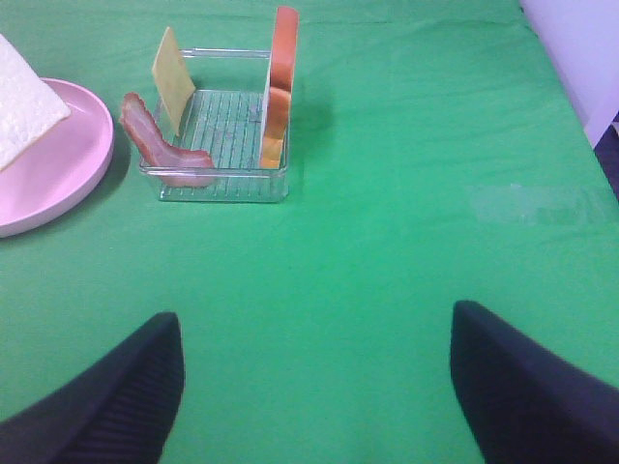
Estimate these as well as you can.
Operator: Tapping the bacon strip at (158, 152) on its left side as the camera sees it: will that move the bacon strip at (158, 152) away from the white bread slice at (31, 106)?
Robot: yes
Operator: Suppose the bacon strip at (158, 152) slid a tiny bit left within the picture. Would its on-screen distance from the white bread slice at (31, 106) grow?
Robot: no
